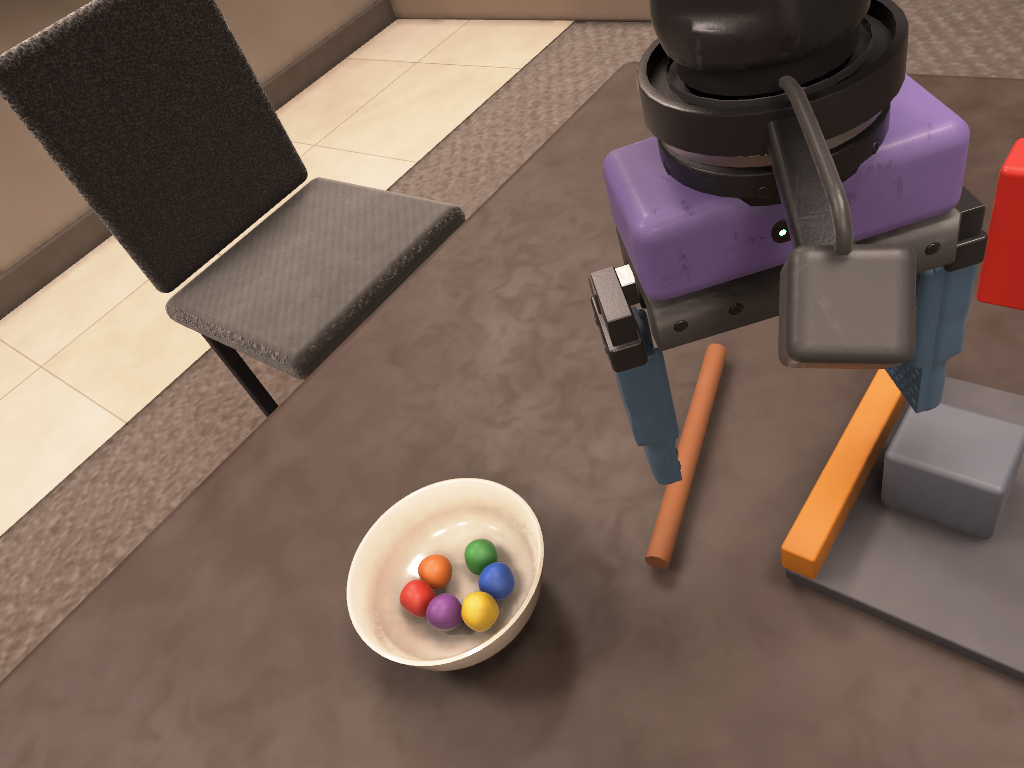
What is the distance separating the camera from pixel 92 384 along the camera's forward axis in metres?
2.178

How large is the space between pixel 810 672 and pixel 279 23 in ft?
10.886

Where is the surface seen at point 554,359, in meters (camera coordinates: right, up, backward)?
(0.036, 0.021, -0.646)

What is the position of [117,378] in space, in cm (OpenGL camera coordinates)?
(-111.4, 1.6, -216.3)

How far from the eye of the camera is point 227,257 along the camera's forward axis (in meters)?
1.490

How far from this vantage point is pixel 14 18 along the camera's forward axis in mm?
2418

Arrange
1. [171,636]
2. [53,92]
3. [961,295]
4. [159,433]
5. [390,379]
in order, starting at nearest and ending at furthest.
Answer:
[961,295], [171,636], [390,379], [53,92], [159,433]

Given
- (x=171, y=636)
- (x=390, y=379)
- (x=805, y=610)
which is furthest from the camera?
(x=390, y=379)

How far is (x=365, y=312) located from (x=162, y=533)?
0.683 m

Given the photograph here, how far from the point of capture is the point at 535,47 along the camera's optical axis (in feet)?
9.408

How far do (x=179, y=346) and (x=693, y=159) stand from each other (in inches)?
87.04

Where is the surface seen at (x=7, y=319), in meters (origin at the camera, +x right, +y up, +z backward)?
(-1.713, 0.219, -2.600)

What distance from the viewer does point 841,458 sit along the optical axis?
0.466 meters

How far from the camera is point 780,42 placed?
0.589 feet

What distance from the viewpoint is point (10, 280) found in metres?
2.600

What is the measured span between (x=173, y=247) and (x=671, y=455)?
1.348m

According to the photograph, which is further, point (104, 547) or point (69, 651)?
point (104, 547)

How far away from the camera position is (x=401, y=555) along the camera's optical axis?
0.527 metres

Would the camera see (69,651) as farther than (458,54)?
No

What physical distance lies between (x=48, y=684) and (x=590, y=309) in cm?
51.5

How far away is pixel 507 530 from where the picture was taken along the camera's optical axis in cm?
52.0

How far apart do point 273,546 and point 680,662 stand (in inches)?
12.69
